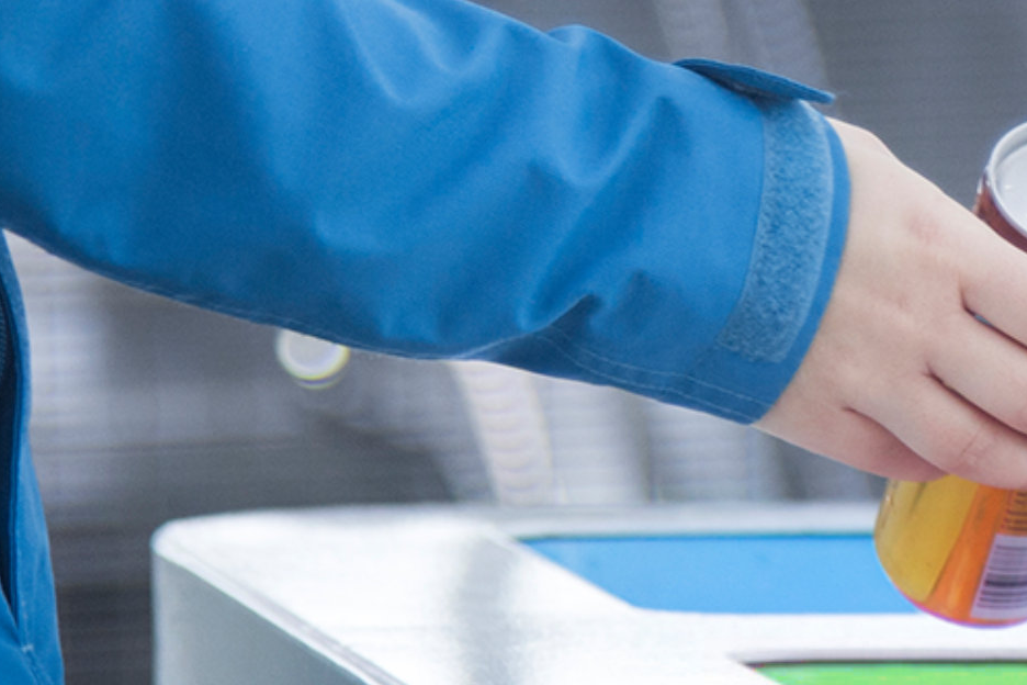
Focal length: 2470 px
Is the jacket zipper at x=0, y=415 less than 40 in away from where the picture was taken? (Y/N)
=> Y
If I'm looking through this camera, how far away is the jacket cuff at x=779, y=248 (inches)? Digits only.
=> 24
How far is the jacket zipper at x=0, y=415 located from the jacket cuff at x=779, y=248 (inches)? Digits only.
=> 8
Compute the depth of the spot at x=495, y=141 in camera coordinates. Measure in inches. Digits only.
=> 23
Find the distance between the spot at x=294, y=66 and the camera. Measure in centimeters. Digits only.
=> 57
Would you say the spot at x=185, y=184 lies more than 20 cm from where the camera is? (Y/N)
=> Y
